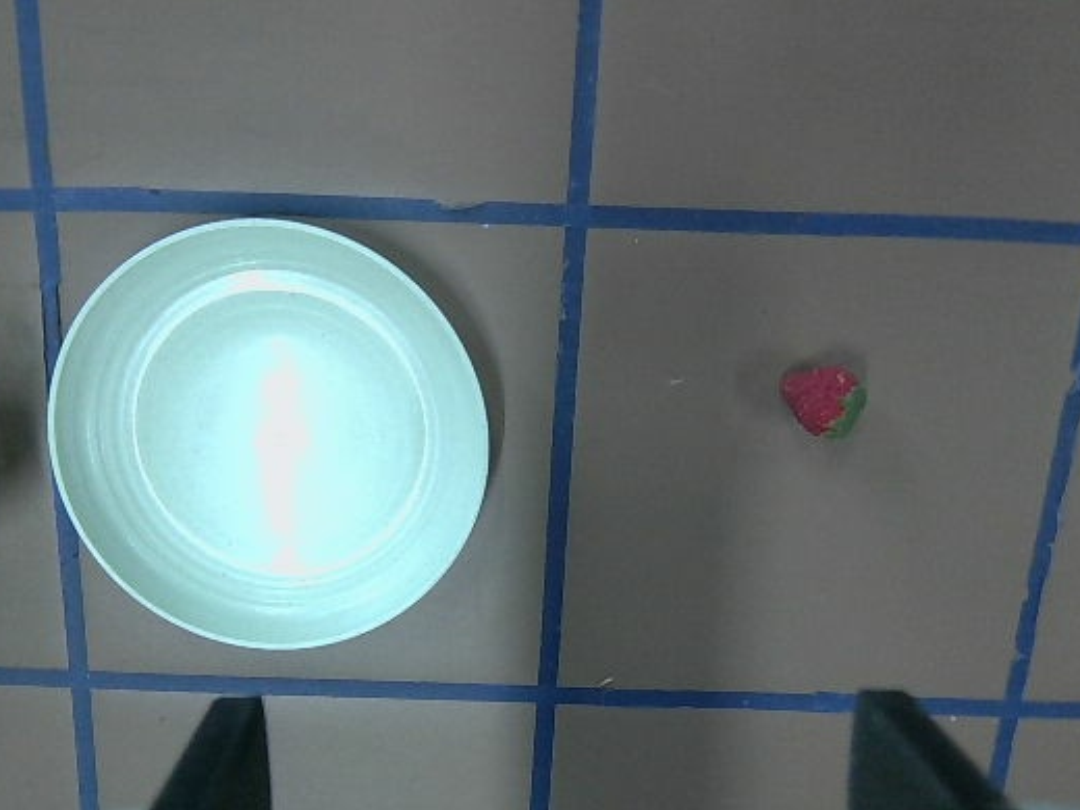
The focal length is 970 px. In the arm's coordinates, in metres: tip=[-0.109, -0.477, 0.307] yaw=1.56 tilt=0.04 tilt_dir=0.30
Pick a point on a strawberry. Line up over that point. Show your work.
Strawberry: at (825, 395)
Where the gripper would land: (519, 402)
Error right in the image: about 0.134 m
Error up in the image: about 0.004 m
Image right, in the arm's axes = (cos(yaw), sin(yaw)) = (cos(1.56), sin(1.56)) = (0.011, 1.000)
Image up, in the arm's axes = (-sin(yaw), cos(yaw)) = (-1.000, 0.011)
Move = error right * image right + error up * image up = 0.134 * (0.011, 1.000) + 0.004 * (-1.000, 0.011) = (-0.003, 0.134) m
New position = tip + move = (-0.109, -0.477) + (-0.003, 0.134) = (-0.112, -0.343) m
Distance to move = sqrt((-0.003)^2 + 0.134^2) = 0.134 m
Lined up before the move (within 0.02 m)? 0.134 >= 0.02, so no
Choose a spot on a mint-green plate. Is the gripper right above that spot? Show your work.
Mint-green plate: at (266, 412)
Where the gripper would land: (519, 402)
Error right in the image: about -0.118 m
Error up in the image: about -0.001 m
Image right, in the arm's axes = (cos(yaw), sin(yaw)) = (cos(1.56), sin(1.56)) = (0.011, 1.000)
Image up, in the arm's axes = (-sin(yaw), cos(yaw)) = (-1.000, 0.011)
Move = error right * image right + error up * image up = -0.118 * (0.011, 1.000) + (-0.001) * (-1.000, 0.011) = (0.000, -0.118) m
New position = tip + move = (-0.109, -0.477) + (0.000, -0.118) = (-0.109, -0.595) m
Distance to move = sqrt(0.000^2 + (-0.118)^2) = 0.118 m
Lined up (within 0.02 m)? 0.118 >= 0.02, so no
